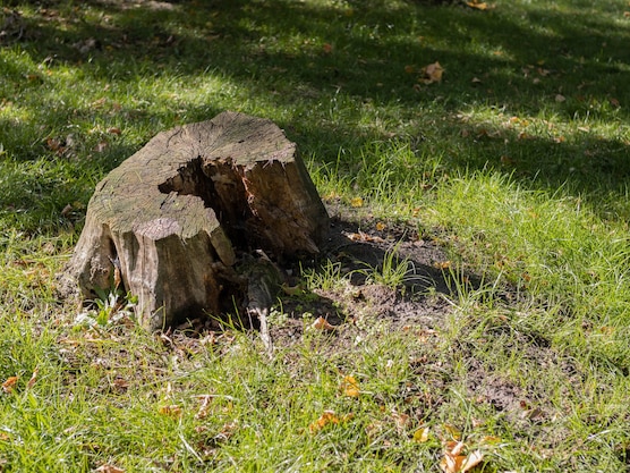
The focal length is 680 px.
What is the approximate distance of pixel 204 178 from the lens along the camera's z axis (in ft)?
11.4

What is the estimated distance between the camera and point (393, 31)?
7.32 metres

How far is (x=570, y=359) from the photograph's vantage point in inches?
115

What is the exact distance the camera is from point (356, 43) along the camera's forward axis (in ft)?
22.7

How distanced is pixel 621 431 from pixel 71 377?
2.15 meters

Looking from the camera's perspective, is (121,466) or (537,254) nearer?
(121,466)

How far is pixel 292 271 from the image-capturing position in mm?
3496

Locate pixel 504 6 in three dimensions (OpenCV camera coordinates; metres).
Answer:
(2.46, -2.98, 8.82)

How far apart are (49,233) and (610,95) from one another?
482cm

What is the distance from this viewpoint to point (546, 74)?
660 cm

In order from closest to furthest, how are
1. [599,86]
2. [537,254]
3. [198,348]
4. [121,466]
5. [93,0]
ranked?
1. [121,466]
2. [198,348]
3. [537,254]
4. [599,86]
5. [93,0]

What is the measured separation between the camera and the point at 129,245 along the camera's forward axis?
298 centimetres

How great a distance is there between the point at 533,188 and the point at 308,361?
7.43ft

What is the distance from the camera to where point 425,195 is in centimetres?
423

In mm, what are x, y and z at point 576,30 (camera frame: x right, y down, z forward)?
(3123, -2466, 8120)

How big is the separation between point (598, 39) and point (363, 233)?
5.48 meters

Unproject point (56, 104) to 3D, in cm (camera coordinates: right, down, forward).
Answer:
(-197, -100, 521)

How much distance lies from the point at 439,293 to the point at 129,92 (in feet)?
11.2

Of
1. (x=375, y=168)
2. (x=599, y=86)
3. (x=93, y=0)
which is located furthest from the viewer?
(x=93, y=0)

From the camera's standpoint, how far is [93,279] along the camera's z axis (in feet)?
10.4

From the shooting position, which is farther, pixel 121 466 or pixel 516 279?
pixel 516 279

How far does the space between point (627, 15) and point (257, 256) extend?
798 cm

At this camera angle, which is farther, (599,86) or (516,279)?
(599,86)
